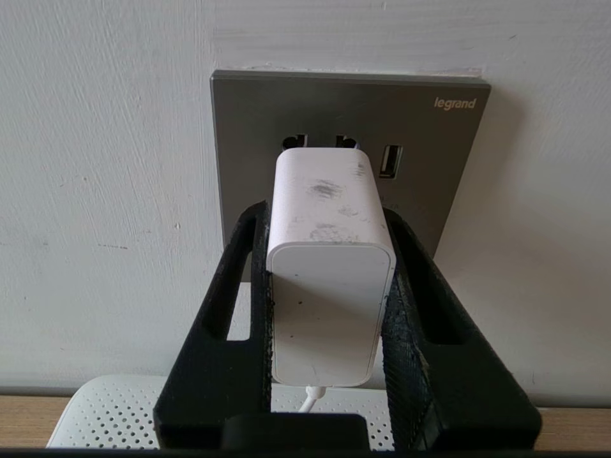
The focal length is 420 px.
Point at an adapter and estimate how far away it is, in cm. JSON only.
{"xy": [329, 267], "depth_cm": 10.0}
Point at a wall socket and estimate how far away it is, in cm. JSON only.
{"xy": [259, 127], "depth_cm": 13.3}
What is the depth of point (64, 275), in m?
0.19
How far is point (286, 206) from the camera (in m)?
0.10
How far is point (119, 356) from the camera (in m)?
0.23
